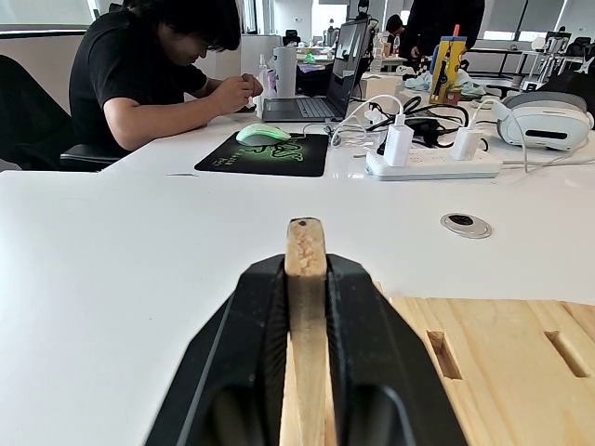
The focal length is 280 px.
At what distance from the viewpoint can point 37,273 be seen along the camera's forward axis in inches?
11.21

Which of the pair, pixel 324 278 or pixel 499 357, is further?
pixel 499 357

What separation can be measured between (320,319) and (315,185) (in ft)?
1.304

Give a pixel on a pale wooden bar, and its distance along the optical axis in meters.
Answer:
[305,237], 0.096 meters

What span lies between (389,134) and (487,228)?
21.7cm

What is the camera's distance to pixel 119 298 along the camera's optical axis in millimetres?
260

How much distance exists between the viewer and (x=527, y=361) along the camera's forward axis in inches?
7.19

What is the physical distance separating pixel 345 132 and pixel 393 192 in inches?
13.80

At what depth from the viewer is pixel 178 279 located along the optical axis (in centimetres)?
28.2

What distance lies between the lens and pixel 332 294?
2.84 inches

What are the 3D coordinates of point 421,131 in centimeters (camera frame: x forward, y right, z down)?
(69.0, 28.9, -27.5)

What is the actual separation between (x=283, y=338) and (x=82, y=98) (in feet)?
3.322

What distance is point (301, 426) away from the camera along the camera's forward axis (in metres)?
0.112

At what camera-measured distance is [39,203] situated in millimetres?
400

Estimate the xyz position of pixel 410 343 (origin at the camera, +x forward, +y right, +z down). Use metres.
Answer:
(0.061, 0.023, 0.021)

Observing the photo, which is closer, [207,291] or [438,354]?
[438,354]

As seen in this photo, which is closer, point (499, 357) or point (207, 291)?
point (499, 357)

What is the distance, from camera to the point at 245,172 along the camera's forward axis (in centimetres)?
51.1
